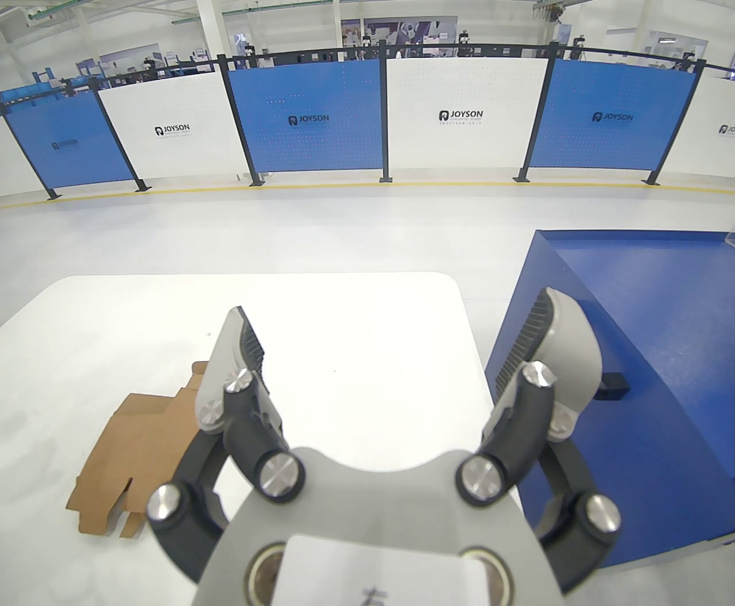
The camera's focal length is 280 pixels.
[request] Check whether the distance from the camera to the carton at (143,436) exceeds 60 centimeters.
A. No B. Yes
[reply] A. No
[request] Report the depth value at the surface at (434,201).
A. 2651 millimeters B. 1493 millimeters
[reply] A. 2651 millimeters
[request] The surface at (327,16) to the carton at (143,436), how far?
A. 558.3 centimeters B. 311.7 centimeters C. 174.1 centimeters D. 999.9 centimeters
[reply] A. 558.3 centimeters
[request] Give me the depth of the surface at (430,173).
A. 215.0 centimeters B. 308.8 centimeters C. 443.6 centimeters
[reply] B. 308.8 centimeters
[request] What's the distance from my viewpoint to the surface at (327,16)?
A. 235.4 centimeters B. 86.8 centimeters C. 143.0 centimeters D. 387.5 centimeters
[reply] D. 387.5 centimeters
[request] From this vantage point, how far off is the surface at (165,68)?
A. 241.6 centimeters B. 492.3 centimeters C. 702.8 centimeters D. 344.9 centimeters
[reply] A. 241.6 centimeters
